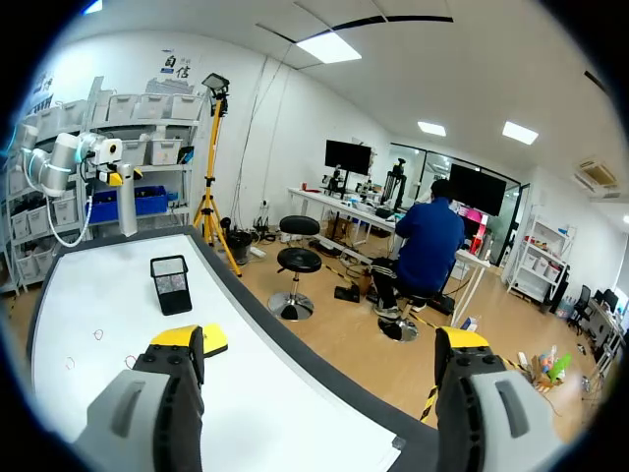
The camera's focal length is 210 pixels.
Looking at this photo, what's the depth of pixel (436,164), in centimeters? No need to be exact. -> 476
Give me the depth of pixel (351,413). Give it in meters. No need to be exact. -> 0.23
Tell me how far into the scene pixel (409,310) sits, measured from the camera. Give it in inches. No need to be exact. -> 60
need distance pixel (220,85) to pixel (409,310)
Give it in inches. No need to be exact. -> 100
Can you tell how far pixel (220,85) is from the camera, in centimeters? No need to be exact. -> 128
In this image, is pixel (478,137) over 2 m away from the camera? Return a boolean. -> True
